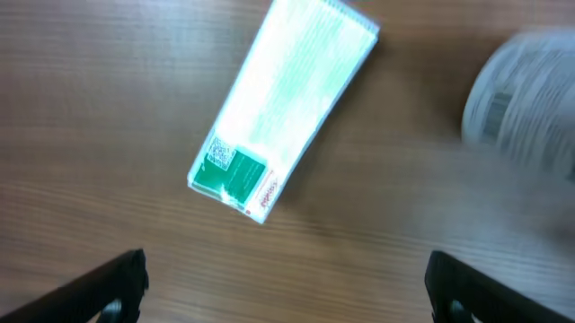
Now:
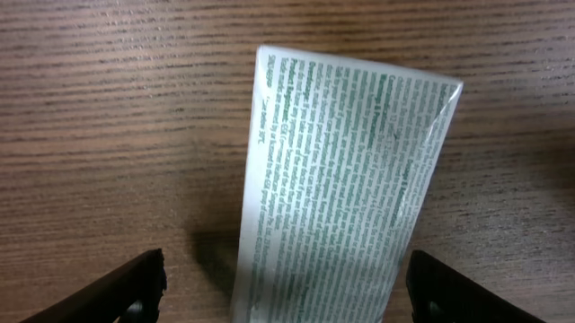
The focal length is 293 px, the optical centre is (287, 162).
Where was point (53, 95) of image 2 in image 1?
out of view
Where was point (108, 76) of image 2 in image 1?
out of view
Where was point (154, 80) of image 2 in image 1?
out of view
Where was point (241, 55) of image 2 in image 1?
out of view
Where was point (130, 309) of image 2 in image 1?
on the gripper
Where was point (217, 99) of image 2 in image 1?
out of view
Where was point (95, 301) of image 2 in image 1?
on the gripper
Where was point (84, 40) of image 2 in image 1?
out of view
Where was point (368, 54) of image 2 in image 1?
out of view
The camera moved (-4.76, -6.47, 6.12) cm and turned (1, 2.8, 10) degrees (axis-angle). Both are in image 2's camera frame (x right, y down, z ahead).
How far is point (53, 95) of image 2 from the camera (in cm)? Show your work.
Match in image 1: out of view, so can't triangulate
Depth ≈ 9.6 cm
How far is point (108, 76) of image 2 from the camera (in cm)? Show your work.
Match in image 1: out of view, so can't triangulate
Depth ≈ 9.4 cm
